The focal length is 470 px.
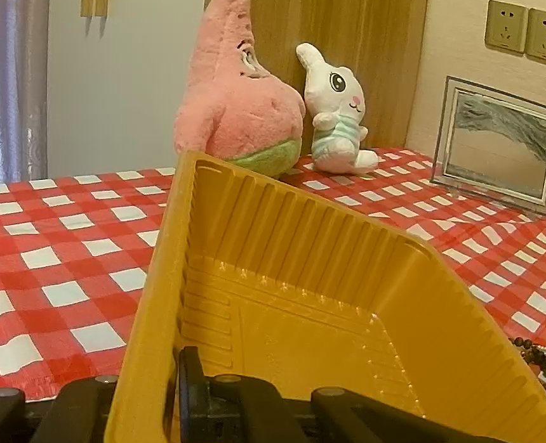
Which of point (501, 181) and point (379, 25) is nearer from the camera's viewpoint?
point (501, 181)

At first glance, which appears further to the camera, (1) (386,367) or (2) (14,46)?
(2) (14,46)

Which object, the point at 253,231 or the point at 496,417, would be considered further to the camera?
the point at 253,231

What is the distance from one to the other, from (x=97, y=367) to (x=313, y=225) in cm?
17.7

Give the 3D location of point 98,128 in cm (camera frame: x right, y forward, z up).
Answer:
(-34.8, 90.2, 19.2)

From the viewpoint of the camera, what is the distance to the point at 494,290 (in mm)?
433

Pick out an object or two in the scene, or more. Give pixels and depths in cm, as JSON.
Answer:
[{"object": "red-and-white checked table", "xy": [30, 271], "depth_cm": 31.4}, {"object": "white bunny plush", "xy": [335, 113], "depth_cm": 63.8}, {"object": "pink starfish plush", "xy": [236, 94], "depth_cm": 49.8}]

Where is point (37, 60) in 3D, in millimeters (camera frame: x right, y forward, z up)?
(-616, 1113, 448)

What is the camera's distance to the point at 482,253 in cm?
51.3

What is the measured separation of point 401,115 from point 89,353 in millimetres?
801

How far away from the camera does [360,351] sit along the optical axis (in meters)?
0.304

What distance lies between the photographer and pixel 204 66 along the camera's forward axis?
0.516 meters

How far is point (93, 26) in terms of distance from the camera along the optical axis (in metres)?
0.843

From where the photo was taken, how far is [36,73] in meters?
1.127

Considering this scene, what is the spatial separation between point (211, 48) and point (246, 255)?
29.0 cm

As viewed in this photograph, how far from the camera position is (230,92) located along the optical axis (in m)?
0.499

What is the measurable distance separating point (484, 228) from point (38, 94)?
3.710ft

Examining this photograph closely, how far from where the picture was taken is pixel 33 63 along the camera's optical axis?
3.660ft
